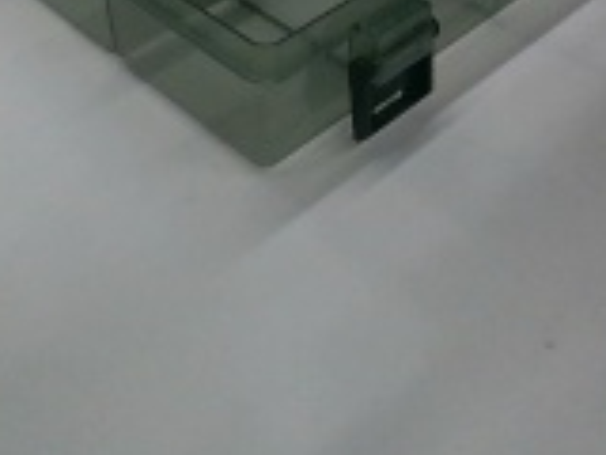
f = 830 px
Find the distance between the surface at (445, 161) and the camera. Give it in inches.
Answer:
around 8.8 in
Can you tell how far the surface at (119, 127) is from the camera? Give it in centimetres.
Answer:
around 22.6 cm
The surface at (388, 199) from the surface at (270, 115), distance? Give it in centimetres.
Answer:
around 3.7 cm
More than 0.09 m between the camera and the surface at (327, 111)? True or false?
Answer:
true
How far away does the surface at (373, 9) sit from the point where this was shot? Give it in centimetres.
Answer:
around 19.7 cm
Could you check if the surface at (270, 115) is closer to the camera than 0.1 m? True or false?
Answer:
false
